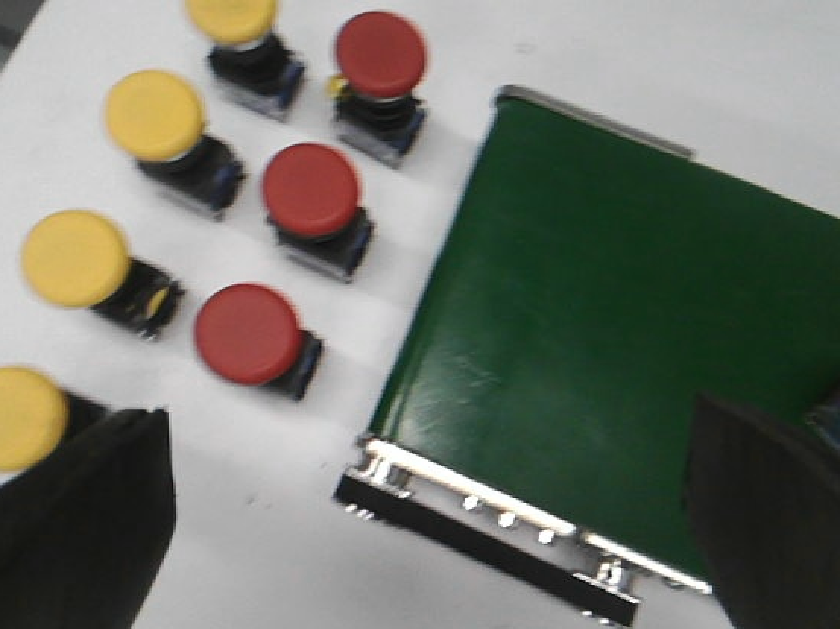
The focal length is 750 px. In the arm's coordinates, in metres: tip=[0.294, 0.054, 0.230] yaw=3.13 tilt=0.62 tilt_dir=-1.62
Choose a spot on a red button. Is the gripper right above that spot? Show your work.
Red button: at (248, 331)
Going straight down, the gripper lands at: (400, 489)
Error right in the image ≈ -0.057 m
Error up in the image ≈ 0.052 m
Image right, in the arm's axes = (cos(yaw), sin(yaw)) = (cos(3.13), sin(3.13)) = (-1.000, 0.012)
Image up, in the arm's axes = (-sin(yaw), cos(yaw)) = (-0.012, -1.000)
Move = error right × image right + error up × image up = -0.057 × (-1.000, 0.012) + 0.052 × (-0.012, -1.000) = (0.056, -0.053) m
Target = tip + move = (0.294, 0.054) + (0.056, -0.053) = (0.350, 0.001) m
Length of the move = √(0.056² + (-0.053)²) = 0.077 m
Lined up (within 0.02 m)? 0.077 ≥ 0.02, so no
